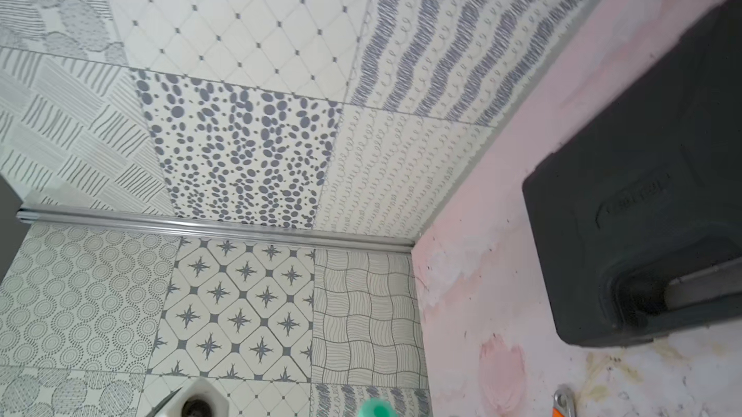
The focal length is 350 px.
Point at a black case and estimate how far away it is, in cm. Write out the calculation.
Pixel: (687, 184)
Endpoints: (664, 55), (726, 319)
Apparent size = √((726 - 664)² + (319 - 55)²) = 271 px
True size ≈ 18.8 cm
Depth = focal length · true size / apparent size = 350 · 18.8 / 271 = 24.3 cm
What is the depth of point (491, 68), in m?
0.524
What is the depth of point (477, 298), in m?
0.600
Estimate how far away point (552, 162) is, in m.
0.377
